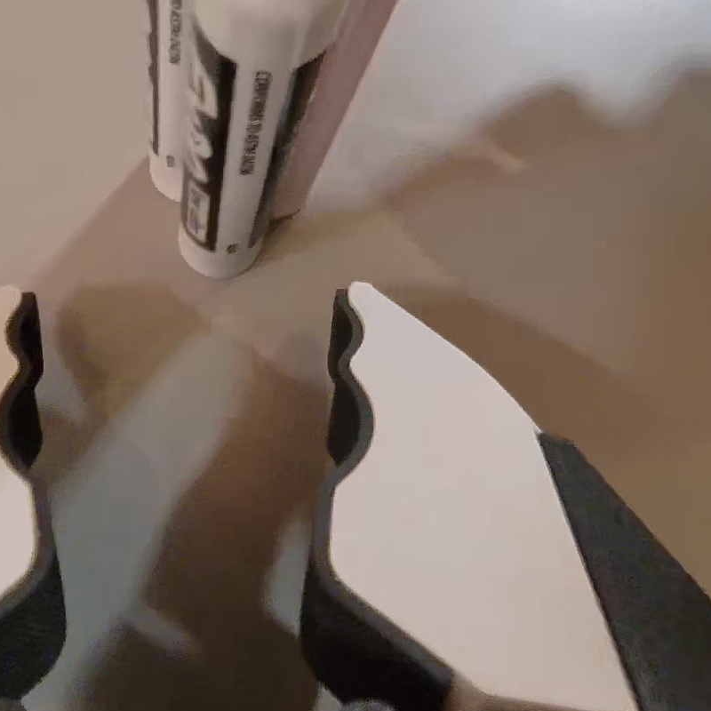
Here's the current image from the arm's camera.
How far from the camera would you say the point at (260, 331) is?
15.6 centimetres.

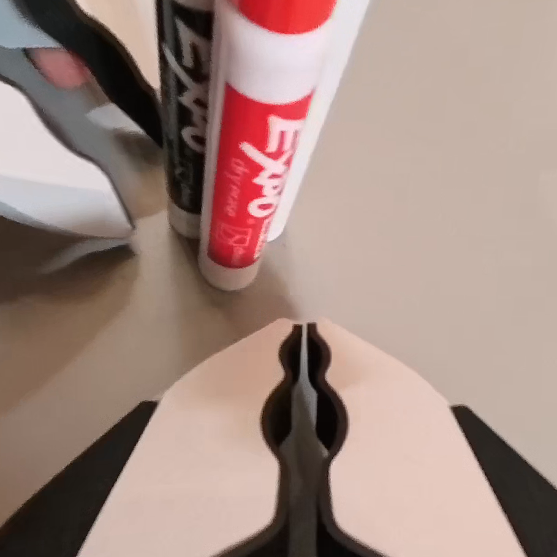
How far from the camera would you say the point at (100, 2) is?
13.2 centimetres.

